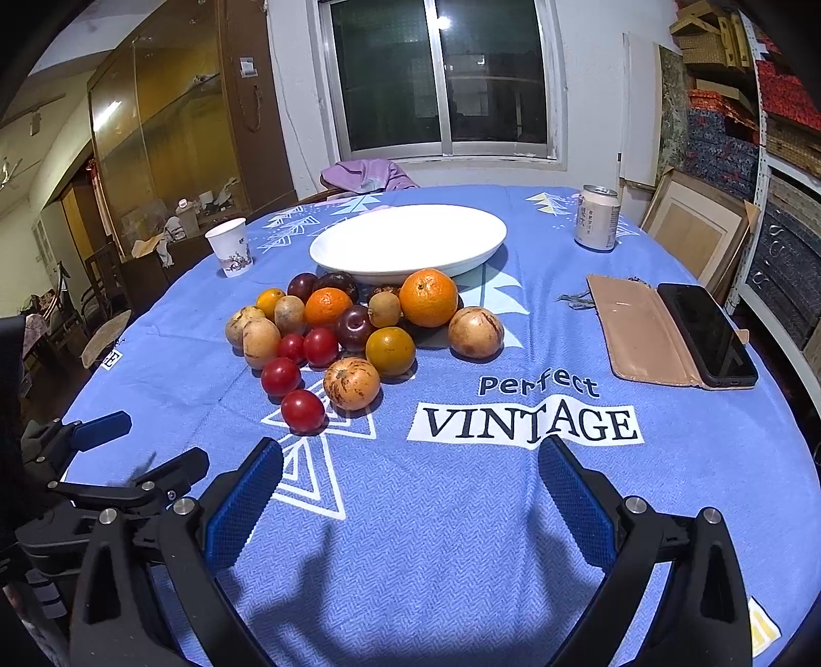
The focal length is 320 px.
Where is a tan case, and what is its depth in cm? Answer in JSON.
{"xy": [678, 334], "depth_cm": 23.5}
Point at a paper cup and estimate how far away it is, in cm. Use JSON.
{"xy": [231, 248], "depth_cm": 42.5}
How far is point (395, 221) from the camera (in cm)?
48.2
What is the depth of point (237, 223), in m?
0.442
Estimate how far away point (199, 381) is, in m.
0.263
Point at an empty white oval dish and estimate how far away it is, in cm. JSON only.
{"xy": [411, 239], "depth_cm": 44.1}
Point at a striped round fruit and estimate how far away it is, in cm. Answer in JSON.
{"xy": [352, 384], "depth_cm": 20.5}
